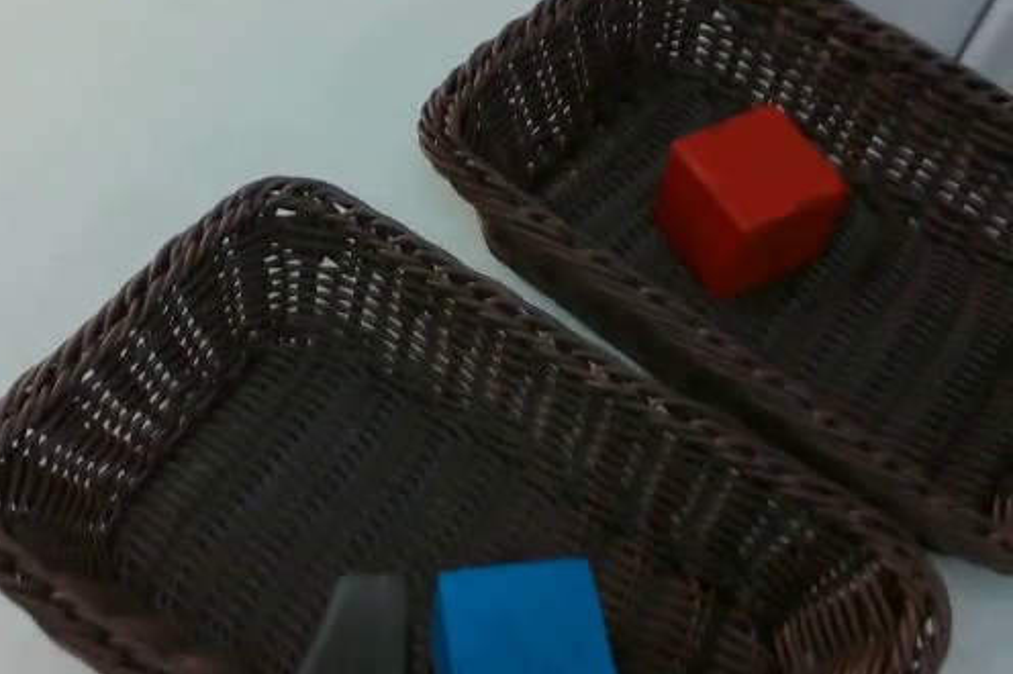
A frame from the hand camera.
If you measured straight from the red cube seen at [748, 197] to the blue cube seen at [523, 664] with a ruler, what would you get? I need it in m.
0.206
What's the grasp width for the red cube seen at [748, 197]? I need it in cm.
6.7
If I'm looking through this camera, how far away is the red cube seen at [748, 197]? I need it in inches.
18.8
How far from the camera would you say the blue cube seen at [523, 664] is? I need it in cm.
37.7
